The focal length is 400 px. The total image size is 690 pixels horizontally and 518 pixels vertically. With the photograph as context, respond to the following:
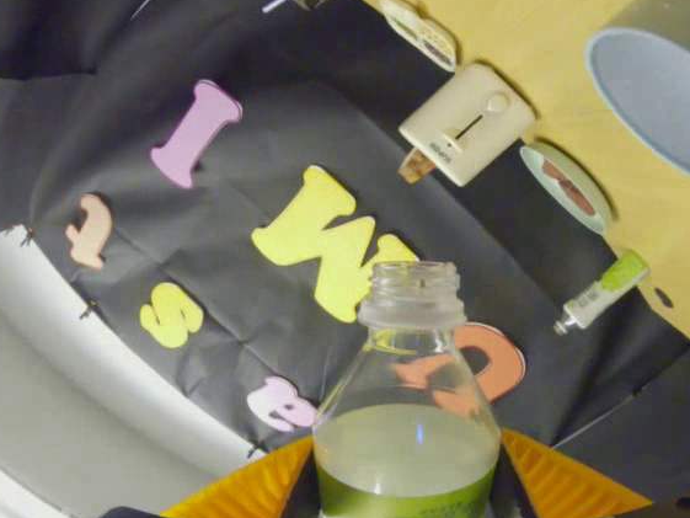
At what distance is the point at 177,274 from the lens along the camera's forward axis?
3.417 feet

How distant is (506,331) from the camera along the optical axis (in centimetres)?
91.8

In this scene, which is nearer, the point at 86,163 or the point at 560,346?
the point at 560,346

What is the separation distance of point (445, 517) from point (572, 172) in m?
0.527

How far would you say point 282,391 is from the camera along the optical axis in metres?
1.112

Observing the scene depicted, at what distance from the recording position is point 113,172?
3.376 feet

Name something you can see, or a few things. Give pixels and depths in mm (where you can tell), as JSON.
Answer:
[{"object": "cream toaster", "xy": [466, 122], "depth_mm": 467}, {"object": "small round dish", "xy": [566, 187]}, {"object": "small tube", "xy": [603, 293]}, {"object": "bottle", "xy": [407, 454], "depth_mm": 92}]

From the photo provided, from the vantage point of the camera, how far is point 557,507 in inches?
2.69

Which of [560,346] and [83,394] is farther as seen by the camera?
[83,394]

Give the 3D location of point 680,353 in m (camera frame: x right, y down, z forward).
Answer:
(0.875, 0.292, 0.738)

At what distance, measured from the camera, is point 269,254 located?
97.6 cm

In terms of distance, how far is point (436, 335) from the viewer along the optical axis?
0.106 metres

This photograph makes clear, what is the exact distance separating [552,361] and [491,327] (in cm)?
21.9

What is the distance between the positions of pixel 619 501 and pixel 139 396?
168.5 centimetres

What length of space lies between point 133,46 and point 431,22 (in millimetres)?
907

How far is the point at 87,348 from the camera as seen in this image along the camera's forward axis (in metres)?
1.328

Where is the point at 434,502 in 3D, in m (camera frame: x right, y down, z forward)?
(0.022, 0.077, 0.088)
